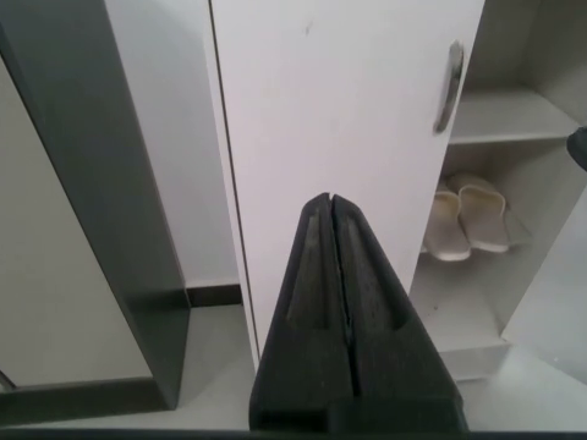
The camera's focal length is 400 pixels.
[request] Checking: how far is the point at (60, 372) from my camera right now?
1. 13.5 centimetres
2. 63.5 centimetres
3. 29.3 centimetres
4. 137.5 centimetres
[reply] 2
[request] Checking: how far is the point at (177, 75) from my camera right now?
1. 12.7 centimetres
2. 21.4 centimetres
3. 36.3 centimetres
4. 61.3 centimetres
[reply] 4
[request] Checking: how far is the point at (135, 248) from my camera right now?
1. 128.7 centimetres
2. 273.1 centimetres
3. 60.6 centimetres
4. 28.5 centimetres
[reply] 3
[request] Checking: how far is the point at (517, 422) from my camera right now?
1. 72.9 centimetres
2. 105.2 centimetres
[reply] 1
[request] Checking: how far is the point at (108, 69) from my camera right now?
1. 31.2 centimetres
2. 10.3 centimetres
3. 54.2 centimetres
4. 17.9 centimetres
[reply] 3
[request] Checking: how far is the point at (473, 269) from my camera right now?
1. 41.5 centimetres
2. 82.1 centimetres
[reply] 2
